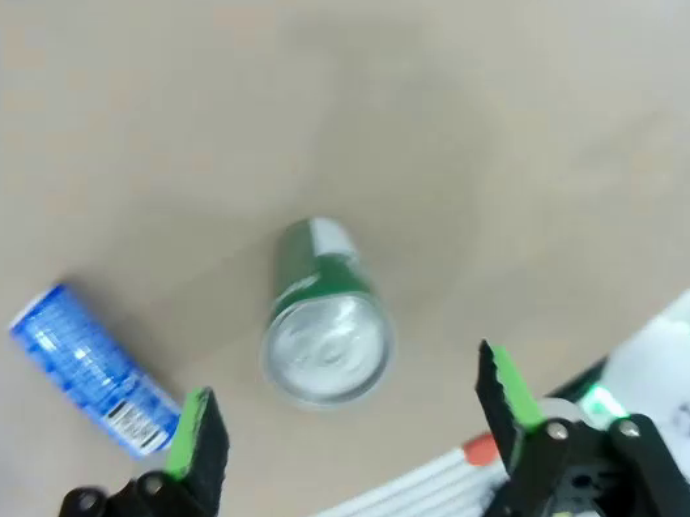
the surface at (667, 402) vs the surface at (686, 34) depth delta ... 117 millimeters
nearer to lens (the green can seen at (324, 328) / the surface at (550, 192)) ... the green can seen at (324, 328)
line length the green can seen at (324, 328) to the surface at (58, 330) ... 188 millimeters
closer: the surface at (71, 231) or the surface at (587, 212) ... the surface at (71, 231)
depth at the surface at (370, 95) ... 284 millimeters
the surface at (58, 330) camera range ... 255 millimeters
